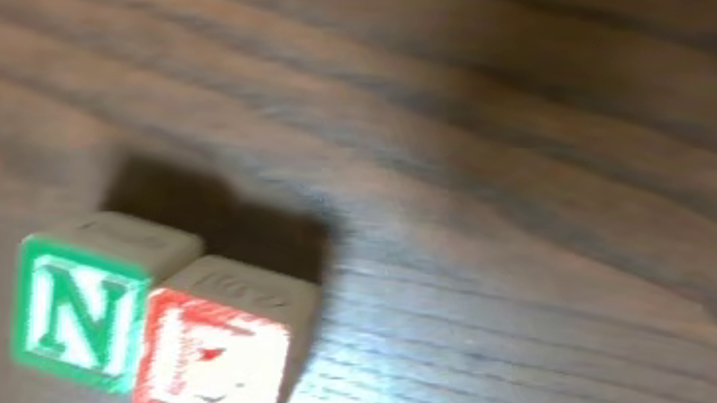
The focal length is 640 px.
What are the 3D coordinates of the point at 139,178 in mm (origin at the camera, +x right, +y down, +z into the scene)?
(-54, -6, 156)

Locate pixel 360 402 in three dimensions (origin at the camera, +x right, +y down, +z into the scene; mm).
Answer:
(0, 50, 157)

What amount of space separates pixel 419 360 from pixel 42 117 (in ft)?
0.365

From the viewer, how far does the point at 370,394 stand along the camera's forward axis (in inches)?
6.14

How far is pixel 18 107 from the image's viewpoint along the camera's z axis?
15.8cm

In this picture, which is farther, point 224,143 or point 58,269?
point 224,143

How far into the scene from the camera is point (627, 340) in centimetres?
14.6

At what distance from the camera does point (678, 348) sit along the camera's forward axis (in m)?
0.145

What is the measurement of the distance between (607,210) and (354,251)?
0.056 meters

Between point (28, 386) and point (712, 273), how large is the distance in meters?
0.174

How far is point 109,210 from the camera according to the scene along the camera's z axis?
159mm

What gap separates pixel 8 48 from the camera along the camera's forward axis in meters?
0.156

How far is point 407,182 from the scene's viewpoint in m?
0.148

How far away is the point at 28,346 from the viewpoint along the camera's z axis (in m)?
0.133

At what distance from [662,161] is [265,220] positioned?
8.8 cm

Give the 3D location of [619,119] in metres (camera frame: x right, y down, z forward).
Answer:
(0.054, -0.017, 0.140)

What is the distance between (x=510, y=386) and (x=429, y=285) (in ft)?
0.101

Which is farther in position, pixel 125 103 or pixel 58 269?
pixel 125 103

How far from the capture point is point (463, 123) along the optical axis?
0.144 m

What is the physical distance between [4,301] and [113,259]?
0.200 ft
